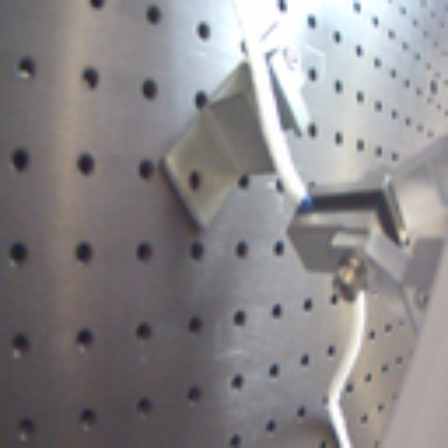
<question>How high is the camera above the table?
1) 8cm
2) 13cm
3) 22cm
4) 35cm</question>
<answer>2)</answer>
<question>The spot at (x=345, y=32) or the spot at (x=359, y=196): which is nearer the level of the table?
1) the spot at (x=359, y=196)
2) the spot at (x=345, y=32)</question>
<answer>2)</answer>
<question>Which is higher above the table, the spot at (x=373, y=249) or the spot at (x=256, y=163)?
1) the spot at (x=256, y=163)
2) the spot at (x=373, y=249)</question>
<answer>2)</answer>
